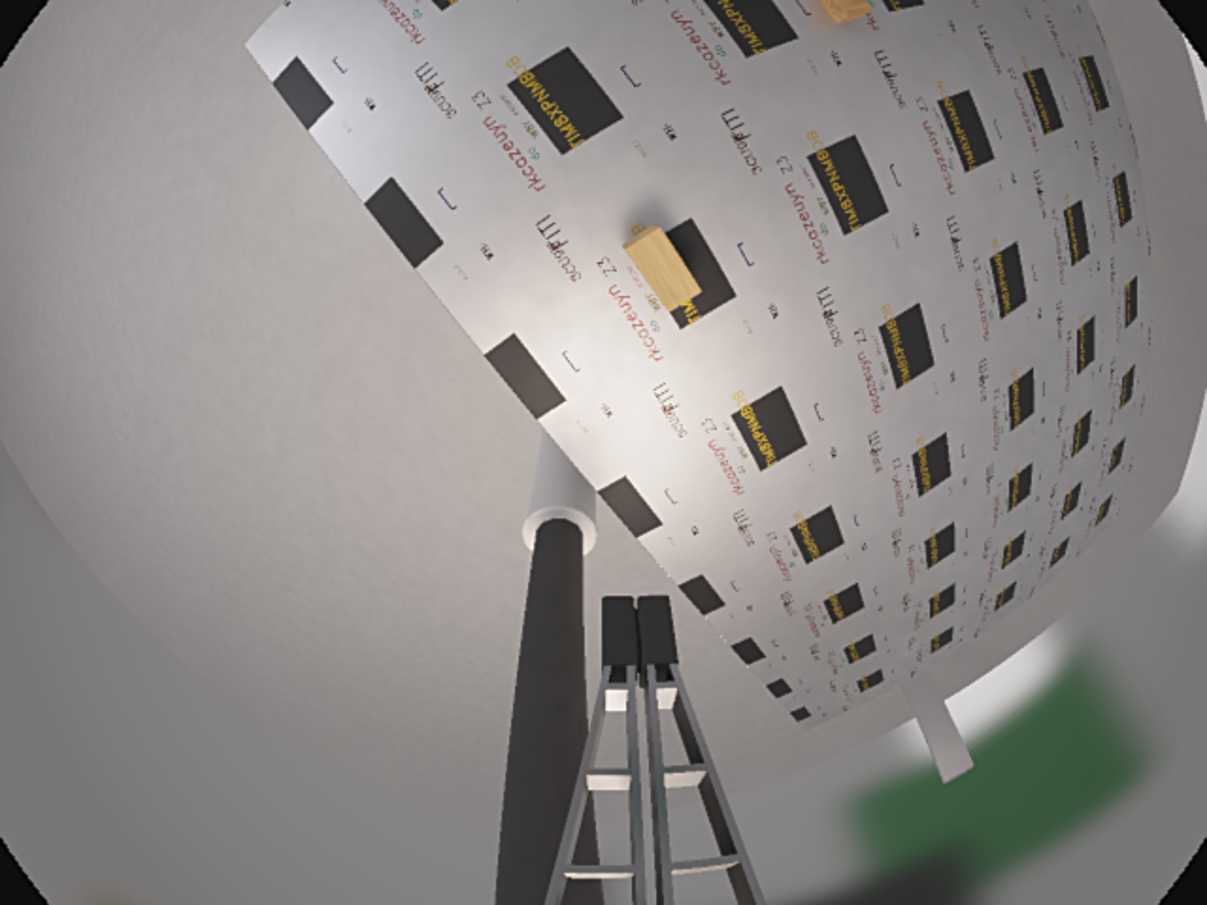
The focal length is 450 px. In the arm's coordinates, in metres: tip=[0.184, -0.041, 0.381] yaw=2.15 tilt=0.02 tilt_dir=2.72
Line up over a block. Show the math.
Block: pixel (662, 268)
Where the gripper would land: (604, 324)
Error right in the picture ~ 0.048 m
Error up in the picture ~ 0.062 m
Picture right, in the arm's axes = (cos(yaw), sin(yaw)) = (cos(2.15), sin(2.15)) = (-0.547, 0.837)
Picture up, in the arm's axes = (-sin(yaw), cos(yaw)) = (-0.837, -0.547)
Move = error right * picture right + error up * picture up = 0.048 * (-0.547, 0.837) + 0.062 * (-0.837, -0.547) = (-0.078, 0.006) m
Goal = tip + move = (0.184, -0.041) + (-0.078, 0.006) = (0.106, -0.035) m
Distance to move = sqrt((-0.078)**2 + 0.006**2) = 0.078 m
Lined up to begin with (within 0.02 m)? 0.078 >= 0.02, so no
